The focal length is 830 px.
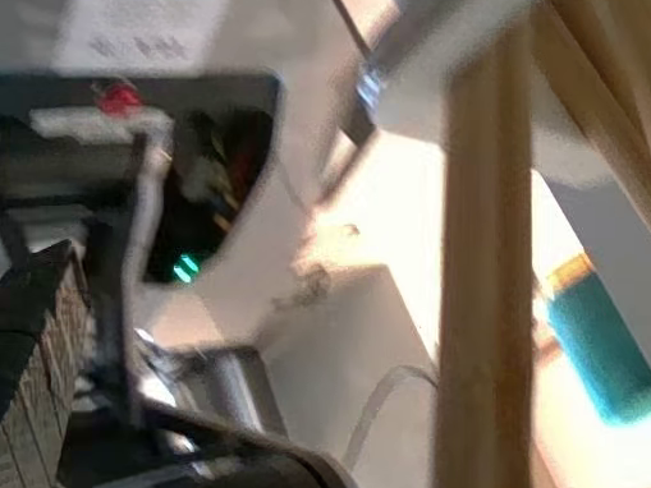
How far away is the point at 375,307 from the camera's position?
1.595 metres

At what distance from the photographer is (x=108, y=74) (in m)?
0.582

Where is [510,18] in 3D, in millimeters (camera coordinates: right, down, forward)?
(25, -30, 113)

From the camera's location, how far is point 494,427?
10.0 cm

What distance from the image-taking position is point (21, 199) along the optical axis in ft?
2.372

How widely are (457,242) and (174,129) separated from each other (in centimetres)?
70.1

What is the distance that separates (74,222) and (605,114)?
2.210 ft

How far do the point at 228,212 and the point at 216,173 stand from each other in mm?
45

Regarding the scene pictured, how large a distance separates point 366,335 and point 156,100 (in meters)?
1.044

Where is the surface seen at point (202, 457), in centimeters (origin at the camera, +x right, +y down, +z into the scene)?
(-8.7, 15.2, 57.7)

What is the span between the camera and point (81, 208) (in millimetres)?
755

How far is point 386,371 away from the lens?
62.06 inches

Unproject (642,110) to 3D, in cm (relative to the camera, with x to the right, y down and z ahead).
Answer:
(5.4, -2.2, 14.2)

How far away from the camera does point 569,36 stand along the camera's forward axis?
0.150 m

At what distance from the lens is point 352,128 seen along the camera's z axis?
2.568ft

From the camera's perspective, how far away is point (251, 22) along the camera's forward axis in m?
0.585

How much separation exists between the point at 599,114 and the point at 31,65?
0.477 metres
